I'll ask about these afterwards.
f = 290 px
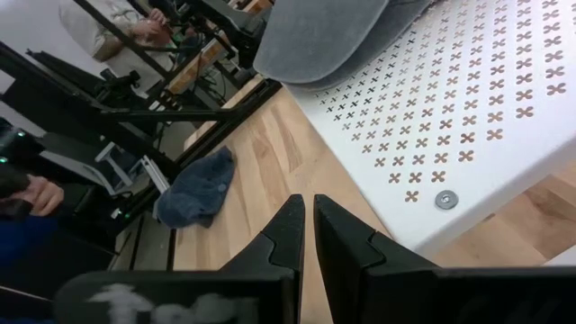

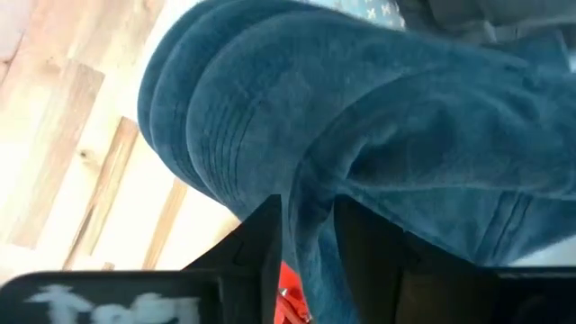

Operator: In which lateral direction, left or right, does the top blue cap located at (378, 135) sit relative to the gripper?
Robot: right
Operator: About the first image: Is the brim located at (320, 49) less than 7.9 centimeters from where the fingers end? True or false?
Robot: false
